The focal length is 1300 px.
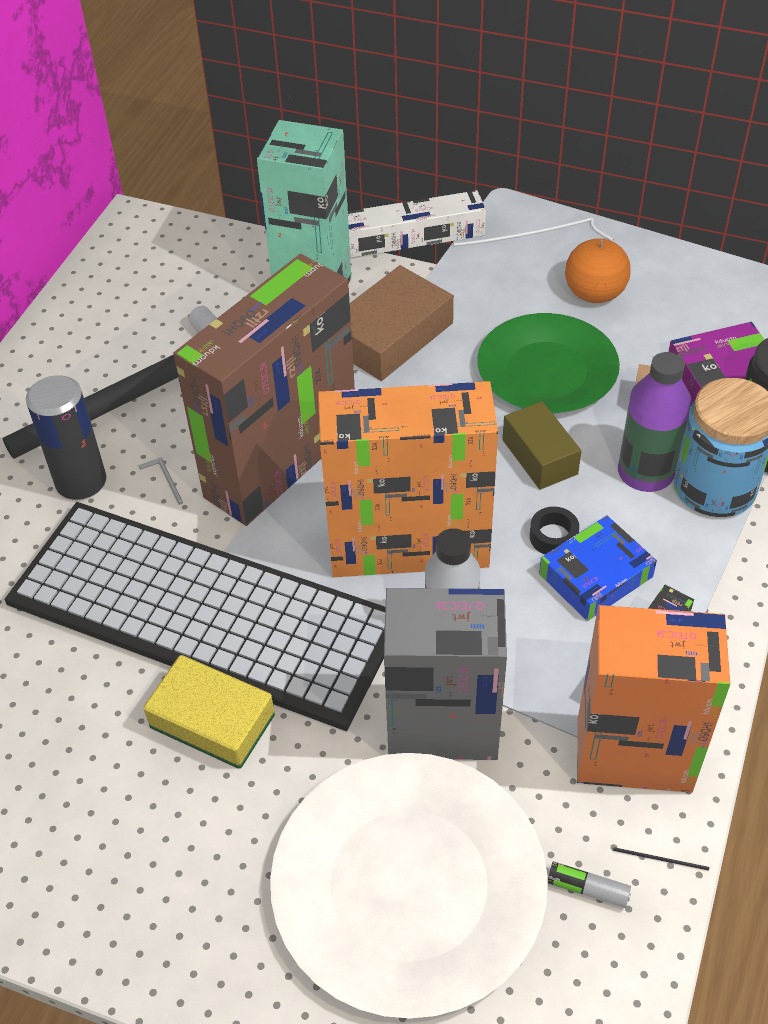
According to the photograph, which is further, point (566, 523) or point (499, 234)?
point (499, 234)

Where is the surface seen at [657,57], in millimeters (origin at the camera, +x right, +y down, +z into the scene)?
(331, -551, 1572)

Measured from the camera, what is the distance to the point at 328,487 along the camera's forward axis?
3.774 feet

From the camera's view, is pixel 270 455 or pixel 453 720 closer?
pixel 453 720

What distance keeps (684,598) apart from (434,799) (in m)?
0.280

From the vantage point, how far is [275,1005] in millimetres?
1003

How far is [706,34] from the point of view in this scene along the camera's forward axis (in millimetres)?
1528

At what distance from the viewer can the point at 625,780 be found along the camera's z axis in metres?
1.099

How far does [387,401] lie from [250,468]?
0.604ft

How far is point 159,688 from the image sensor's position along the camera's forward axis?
45.03 inches

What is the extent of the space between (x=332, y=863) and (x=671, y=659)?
328 mm

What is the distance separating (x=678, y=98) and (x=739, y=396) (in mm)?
552

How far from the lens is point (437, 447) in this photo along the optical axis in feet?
3.667

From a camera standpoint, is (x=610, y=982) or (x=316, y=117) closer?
(x=610, y=982)

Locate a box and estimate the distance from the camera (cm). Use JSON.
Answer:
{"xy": [406, 473], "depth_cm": 114.2}

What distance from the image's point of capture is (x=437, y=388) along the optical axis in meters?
1.141

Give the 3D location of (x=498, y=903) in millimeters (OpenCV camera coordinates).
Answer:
(92, 315, 1042)

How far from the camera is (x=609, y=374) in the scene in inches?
55.11
